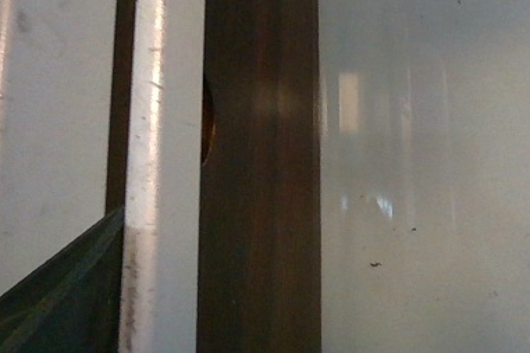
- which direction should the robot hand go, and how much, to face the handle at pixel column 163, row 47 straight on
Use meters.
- Correction is 0.035 m left and 0.030 m up.
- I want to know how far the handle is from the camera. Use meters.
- 0.099 m or so.
